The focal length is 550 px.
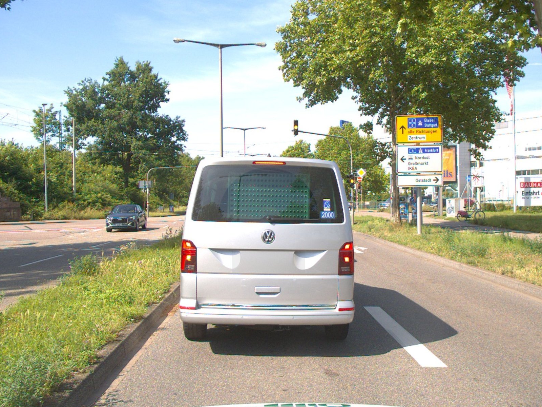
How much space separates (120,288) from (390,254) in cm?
1096

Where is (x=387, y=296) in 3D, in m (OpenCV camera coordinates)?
(1.92, 1.46, 8.98)

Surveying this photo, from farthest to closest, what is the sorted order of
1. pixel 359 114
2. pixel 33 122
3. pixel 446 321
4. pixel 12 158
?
pixel 33 122, pixel 12 158, pixel 359 114, pixel 446 321

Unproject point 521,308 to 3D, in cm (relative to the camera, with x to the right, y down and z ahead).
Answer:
(378, 151, 820)

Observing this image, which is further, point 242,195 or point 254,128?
point 254,128

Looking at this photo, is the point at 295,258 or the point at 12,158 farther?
the point at 12,158

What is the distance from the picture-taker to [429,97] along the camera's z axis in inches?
1012

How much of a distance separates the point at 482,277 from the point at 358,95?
65.5 ft

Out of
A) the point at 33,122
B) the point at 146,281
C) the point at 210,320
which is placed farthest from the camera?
the point at 33,122

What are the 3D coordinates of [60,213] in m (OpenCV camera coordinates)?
(-19.72, 0.90, 51.49)

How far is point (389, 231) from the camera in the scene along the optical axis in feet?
82.1

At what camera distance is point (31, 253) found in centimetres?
1853

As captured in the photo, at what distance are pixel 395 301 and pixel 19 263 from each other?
11310 mm

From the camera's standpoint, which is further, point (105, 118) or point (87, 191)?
point (105, 118)

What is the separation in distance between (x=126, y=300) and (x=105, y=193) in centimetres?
6056

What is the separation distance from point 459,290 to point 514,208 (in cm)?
3196

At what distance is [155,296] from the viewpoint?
757 cm

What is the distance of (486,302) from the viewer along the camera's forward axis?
8550 millimetres

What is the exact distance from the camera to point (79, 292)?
770 centimetres

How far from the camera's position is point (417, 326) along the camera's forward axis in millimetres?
6872

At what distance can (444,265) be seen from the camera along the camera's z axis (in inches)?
543

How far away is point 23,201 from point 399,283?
47.2 m

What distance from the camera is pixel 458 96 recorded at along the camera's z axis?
22.5m
